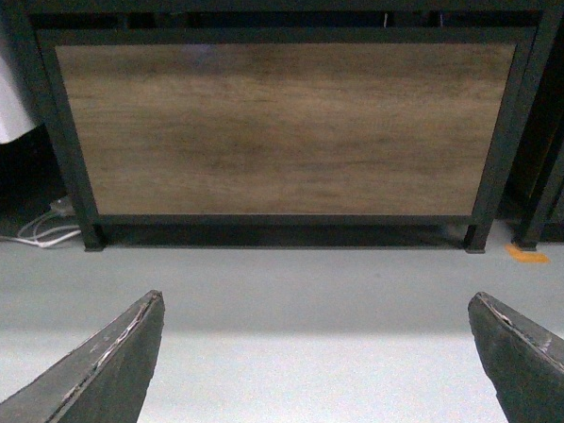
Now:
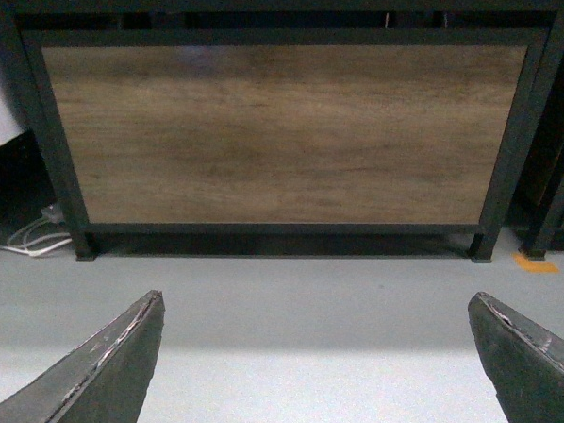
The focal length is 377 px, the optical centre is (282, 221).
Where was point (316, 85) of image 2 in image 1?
[316, 85]
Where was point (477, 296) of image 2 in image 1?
on the gripper
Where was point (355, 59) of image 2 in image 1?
[355, 60]
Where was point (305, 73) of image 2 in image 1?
[305, 73]
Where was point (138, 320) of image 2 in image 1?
on the gripper
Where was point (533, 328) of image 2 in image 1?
on the gripper
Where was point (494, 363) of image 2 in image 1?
on the gripper
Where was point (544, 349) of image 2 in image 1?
on the gripper
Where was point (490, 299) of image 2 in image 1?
on the gripper
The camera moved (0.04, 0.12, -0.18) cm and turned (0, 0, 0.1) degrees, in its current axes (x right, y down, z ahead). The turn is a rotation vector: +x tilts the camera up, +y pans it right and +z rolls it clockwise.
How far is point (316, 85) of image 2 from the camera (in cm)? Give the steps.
Match in image 1: (316, 85)
Lens distortion: small
Corrected for the turn = (316, 85) rotated by (0, 0, -0.1) degrees = (316, 85)
Shift in x = 316 − 316 = 0 px, too small to triangulate
Depth ≈ 75.4 cm
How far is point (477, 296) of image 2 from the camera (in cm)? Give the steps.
Match in image 1: it moves with the camera, so can't triangulate
Depth ≈ 9.8 cm
